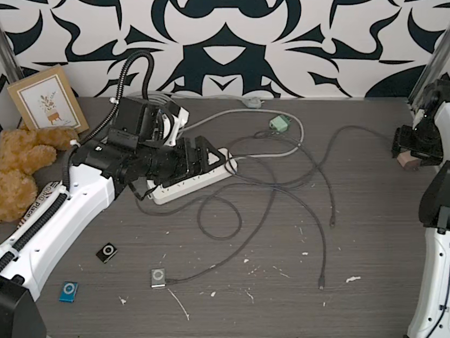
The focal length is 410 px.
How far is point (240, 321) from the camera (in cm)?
83.8
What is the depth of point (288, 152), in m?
1.107
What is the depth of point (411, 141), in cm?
97.4
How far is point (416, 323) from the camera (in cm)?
69.4
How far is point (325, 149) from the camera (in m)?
1.123
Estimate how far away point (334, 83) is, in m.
1.231
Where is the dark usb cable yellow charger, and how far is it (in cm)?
(278, 187), 103.0 cm
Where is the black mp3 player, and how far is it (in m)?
(107, 251), 0.921 m
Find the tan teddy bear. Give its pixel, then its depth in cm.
(22, 153), 99.0 cm
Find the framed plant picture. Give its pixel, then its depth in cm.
(45, 99), 107.0 cm
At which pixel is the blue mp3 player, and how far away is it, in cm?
(68, 290), 86.5 cm
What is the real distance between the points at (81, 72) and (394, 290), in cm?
97.6
